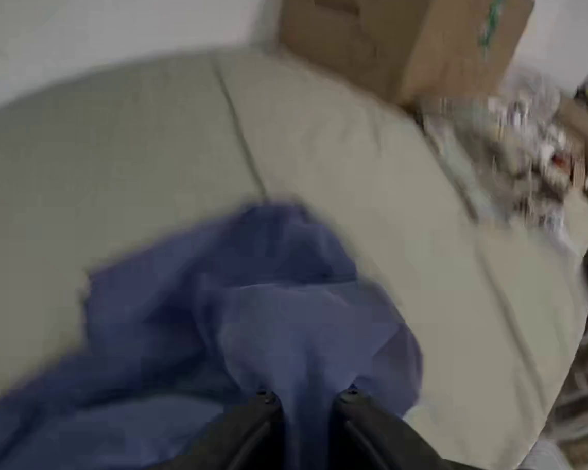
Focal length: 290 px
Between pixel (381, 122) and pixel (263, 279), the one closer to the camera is pixel (263, 279).
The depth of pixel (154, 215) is 27.7 centimeters.
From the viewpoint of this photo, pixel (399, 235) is 31.0 centimeters away.
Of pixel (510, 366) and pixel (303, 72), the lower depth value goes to pixel (510, 366).
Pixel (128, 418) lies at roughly 15.3 centimeters from the camera.
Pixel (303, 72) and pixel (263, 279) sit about 55.9 centimeters from each other.
